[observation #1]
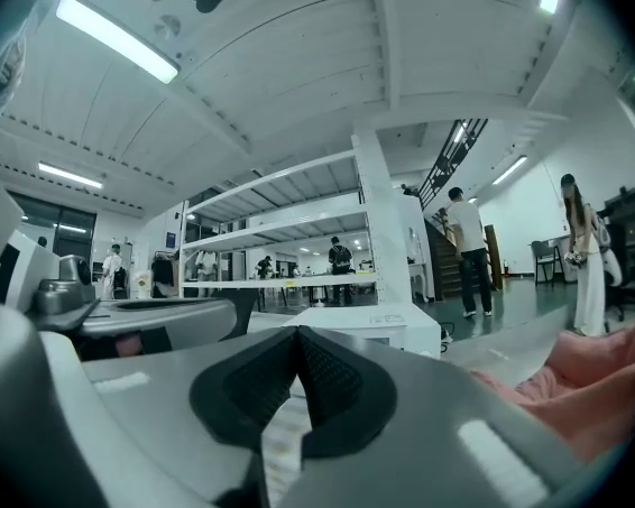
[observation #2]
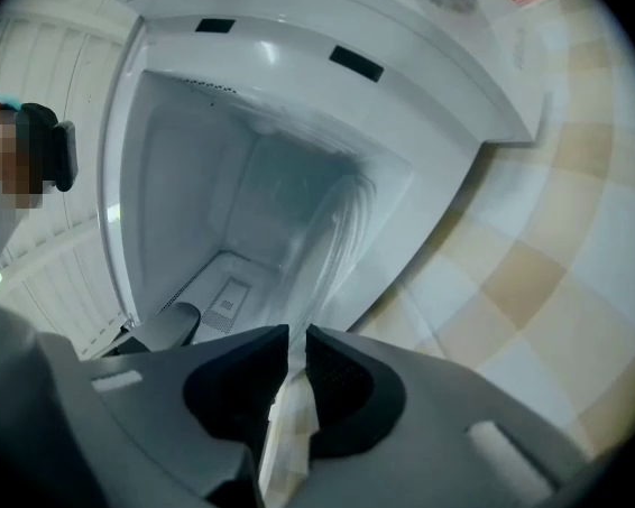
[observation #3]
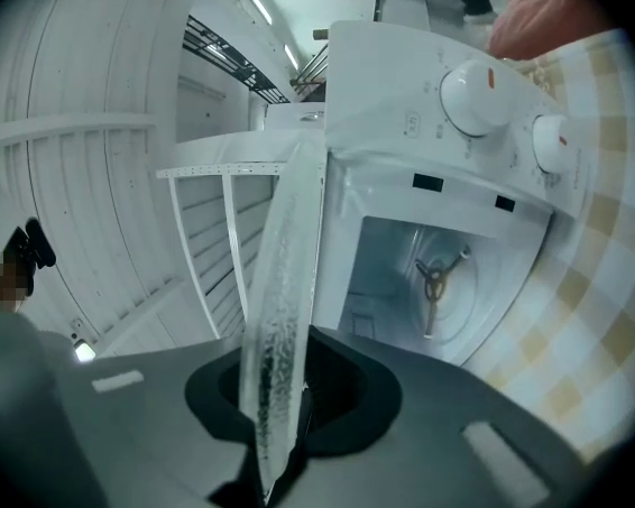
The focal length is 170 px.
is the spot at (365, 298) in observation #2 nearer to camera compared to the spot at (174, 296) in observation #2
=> yes
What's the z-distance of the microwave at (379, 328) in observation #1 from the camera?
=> 0.41 m
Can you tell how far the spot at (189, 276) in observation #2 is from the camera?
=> 0.26 m
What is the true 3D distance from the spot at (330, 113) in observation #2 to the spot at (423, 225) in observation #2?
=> 0.08 m
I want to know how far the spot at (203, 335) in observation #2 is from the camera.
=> 0.22 m
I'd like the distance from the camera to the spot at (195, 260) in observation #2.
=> 0.28 m
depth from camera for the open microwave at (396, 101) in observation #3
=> 0.06 m
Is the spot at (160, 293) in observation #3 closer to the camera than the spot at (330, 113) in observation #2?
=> no
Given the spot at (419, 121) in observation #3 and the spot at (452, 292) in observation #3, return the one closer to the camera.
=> the spot at (419, 121) in observation #3
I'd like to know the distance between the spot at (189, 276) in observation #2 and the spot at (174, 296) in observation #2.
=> 0.05 m
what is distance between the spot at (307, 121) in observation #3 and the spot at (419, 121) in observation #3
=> 3.27 m
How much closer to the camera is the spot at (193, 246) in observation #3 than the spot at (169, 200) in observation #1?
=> 1.66 m
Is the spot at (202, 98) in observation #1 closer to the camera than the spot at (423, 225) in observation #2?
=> no
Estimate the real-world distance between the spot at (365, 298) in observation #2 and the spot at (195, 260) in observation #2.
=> 0.31 m
